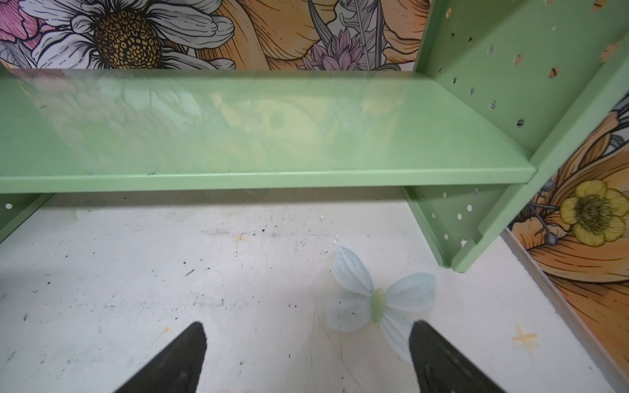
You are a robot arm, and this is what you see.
Q1. Measured from the camera, is the point at (489, 145) farther than the point at (97, 340)?
A1. Nope

Q2. Find the distance between the point at (442, 115) and the point at (180, 214).
A2. 11.8 inches

Q3. what is distance of the point at (442, 115) to the camera
A3. 7.3 inches

Q4. Tell me the distance from the camera to the point at (180, 214).
A4. 10.9 inches

Q5. How distant is the point at (272, 361) from the point at (97, 340)?
A5. 5.8 inches

Q6. Work out how far the point at (272, 361) is from the camera's viewpoint.
A6. 6.9 inches

Q7. Quick one: depth of the point at (400, 272)?
A7. 9.0 inches

